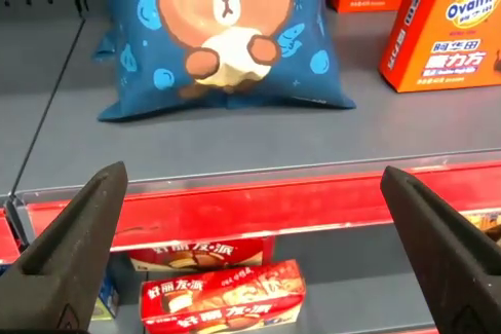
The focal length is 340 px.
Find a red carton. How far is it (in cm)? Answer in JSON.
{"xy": [218, 298], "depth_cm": 47.2}
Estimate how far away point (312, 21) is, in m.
0.228
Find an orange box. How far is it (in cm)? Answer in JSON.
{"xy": [475, 41], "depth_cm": 26.0}
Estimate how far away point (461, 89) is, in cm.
29.1
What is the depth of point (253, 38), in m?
0.218
